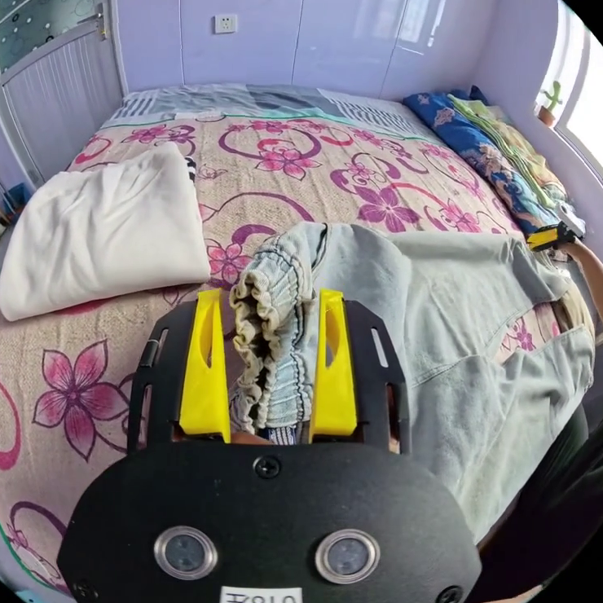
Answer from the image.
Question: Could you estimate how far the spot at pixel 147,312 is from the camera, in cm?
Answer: Maybe 28.1 centimetres.

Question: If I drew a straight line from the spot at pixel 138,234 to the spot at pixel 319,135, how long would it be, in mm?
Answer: approx 661 millimetres

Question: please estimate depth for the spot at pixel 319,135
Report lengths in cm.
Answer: The spot at pixel 319,135 sits about 63.8 centimetres away.

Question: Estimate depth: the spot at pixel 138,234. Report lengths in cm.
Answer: About 26.2 centimetres.

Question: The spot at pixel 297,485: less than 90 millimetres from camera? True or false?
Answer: true

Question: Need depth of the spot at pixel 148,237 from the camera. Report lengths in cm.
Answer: Around 26.7 centimetres.

